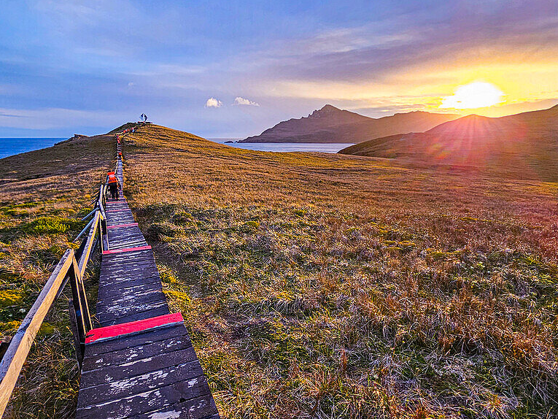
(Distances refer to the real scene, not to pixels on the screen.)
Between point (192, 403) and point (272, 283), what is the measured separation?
3.61 m

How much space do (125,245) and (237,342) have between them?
576 cm

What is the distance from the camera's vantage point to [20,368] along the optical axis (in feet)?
8.30

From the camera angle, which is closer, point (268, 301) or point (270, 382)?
point (270, 382)

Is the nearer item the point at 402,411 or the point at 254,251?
the point at 402,411

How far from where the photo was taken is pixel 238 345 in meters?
4.79

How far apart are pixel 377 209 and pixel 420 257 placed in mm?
8325

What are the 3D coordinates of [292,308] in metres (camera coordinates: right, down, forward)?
(0.26, 1.97, 5.80)

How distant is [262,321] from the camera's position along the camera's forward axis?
5394 millimetres

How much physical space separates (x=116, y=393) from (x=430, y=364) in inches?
167

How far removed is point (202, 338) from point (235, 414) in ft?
5.32

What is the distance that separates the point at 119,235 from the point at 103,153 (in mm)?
40523

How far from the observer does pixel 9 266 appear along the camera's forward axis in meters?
6.66

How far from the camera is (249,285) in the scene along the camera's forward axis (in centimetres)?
677

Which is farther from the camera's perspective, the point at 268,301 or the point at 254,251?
the point at 254,251

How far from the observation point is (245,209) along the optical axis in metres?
14.3

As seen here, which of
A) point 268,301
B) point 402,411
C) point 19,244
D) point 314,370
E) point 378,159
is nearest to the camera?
point 402,411

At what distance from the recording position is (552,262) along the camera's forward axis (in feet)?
24.9

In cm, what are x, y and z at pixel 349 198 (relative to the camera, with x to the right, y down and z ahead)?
(490, -73, 2073)

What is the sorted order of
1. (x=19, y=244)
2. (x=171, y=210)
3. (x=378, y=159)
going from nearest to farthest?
(x=19, y=244), (x=171, y=210), (x=378, y=159)

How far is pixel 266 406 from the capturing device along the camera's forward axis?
3.61 meters

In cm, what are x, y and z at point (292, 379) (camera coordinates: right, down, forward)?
(18, 236, 403)

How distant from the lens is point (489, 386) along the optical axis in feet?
12.9
